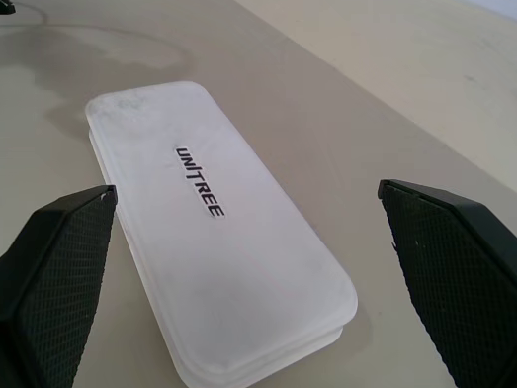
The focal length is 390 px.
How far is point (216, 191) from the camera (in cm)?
22.1
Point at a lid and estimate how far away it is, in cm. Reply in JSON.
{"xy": [249, 293], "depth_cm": 17.4}
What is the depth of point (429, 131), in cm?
32.4
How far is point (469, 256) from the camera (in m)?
0.068
